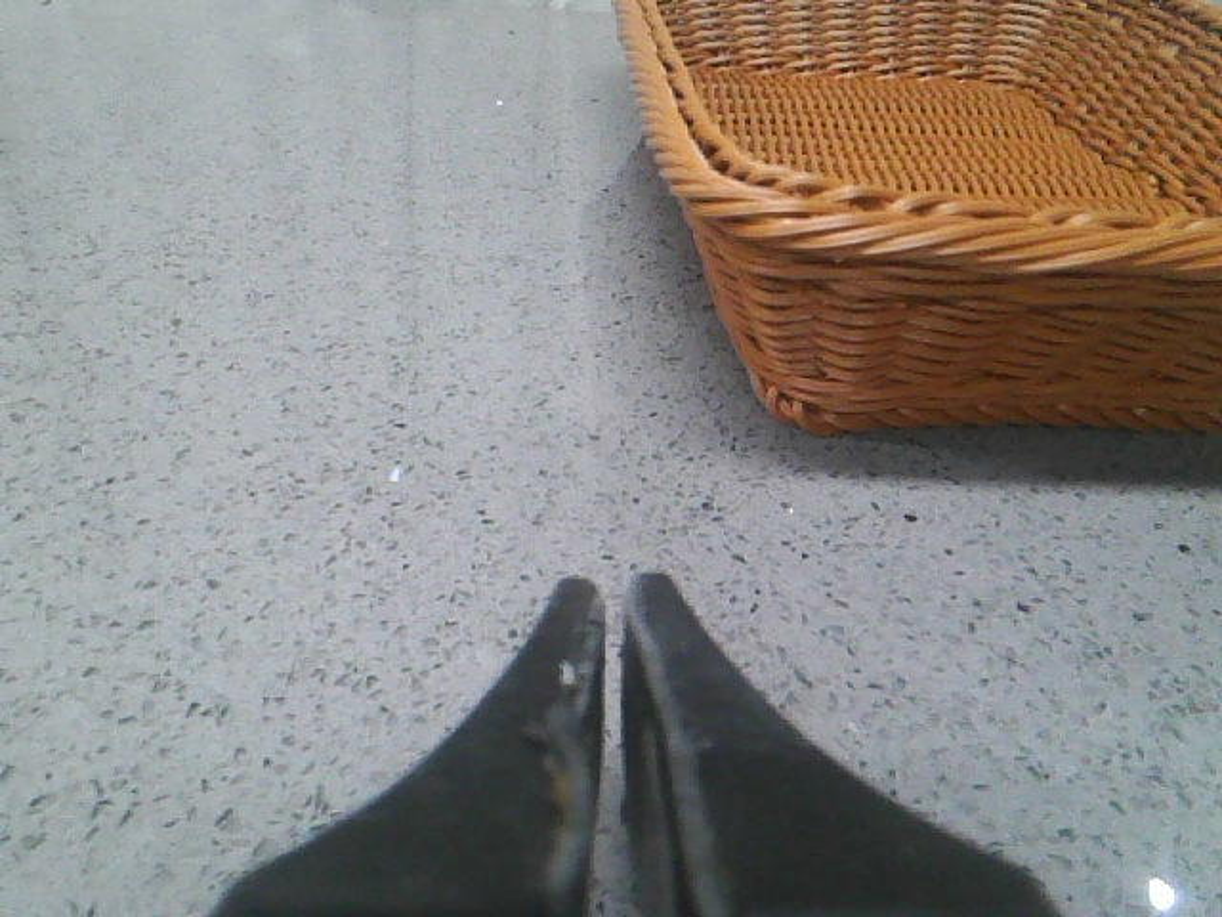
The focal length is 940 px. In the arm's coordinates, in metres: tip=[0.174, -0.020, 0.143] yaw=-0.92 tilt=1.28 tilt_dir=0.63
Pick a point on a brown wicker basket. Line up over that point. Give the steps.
Brown wicker basket: at (919, 287)
Where the gripper would land: (579, 850)
Error right in the picture ≈ 0.058 m
Error up in the picture ≈ 0.086 m
Picture right, in the arm's axes = (cos(yaw), sin(yaw)) = (cos(-0.92), sin(-0.92)) = (0.606, -0.796)
Picture up, in the arm's axes = (-sin(yaw), cos(yaw)) = (0.796, 0.606)
Move = error right × picture right + error up × picture up = 0.058 × (0.606, -0.796) + 0.086 × (0.796, 0.606) = (0.104, 0.006) m
New position = tip + move = (0.174, -0.020) + (0.104, 0.006) = (0.278, -0.014) m
Distance to move = √(0.104² + 0.006²) = 0.104 m
Already lined up (within 0.02 m)? 0.104 ≥ 0.02, so no
